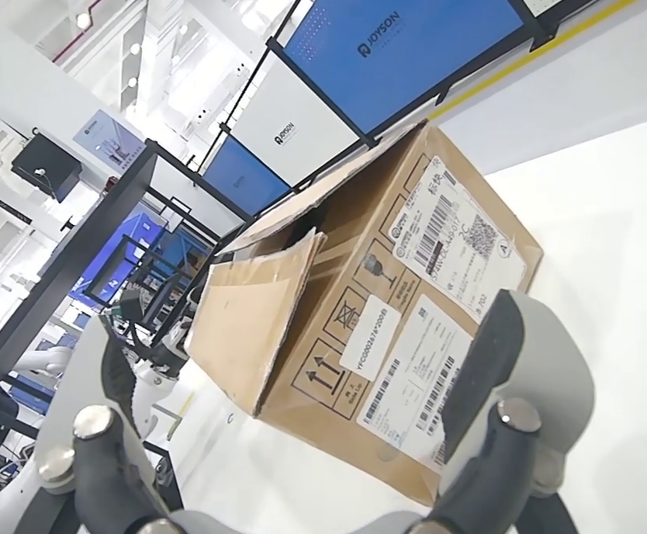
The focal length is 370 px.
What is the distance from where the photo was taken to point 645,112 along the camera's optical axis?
120.2 cm

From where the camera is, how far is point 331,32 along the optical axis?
2.60 meters

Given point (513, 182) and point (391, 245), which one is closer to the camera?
point (391, 245)

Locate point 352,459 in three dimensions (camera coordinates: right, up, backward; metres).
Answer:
(0.017, -0.124, -0.232)

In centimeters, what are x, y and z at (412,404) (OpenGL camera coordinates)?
(6.0, -9.8, -25.6)

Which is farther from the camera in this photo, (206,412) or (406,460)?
(206,412)

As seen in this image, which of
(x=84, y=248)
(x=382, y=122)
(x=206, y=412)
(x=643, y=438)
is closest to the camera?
(x=643, y=438)

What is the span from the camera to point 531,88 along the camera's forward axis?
1865mm

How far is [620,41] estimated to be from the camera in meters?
1.52

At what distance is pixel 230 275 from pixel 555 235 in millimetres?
313

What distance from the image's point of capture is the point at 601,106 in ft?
4.55

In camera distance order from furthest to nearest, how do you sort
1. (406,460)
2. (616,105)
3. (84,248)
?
(616,105)
(84,248)
(406,460)

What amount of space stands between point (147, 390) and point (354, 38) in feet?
8.87

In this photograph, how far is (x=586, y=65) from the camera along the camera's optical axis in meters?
1.61

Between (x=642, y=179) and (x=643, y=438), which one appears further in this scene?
(x=642, y=179)

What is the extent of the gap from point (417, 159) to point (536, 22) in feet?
7.91

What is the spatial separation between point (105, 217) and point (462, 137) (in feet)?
6.12

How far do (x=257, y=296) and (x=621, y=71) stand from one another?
1.81 m

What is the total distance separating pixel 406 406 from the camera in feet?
0.83

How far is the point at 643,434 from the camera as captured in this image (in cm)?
20.1

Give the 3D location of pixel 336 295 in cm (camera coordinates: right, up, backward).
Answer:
(0.6, -2.1, -23.1)

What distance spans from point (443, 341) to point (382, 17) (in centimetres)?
266.6

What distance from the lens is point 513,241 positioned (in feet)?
1.03
